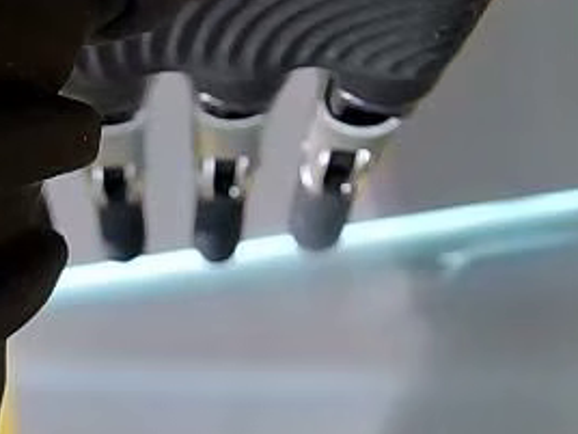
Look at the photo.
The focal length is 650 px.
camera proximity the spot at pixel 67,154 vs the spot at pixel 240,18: The spot at pixel 67,154
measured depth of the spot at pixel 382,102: 13 cm
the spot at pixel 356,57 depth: 11 cm
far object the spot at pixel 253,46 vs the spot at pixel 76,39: The spot at pixel 253,46
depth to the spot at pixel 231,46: 10 cm
